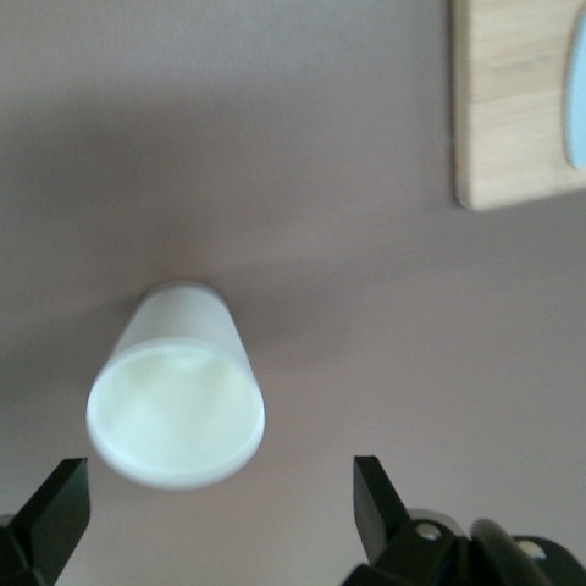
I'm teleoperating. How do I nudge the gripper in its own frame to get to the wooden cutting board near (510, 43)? It needs 13.4 cm to the right, 17.1 cm up and 7.7 cm forward.
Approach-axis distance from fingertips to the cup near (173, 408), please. I'd say 9.4 cm.
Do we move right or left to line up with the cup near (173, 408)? It's left for the cup near (173, 408).
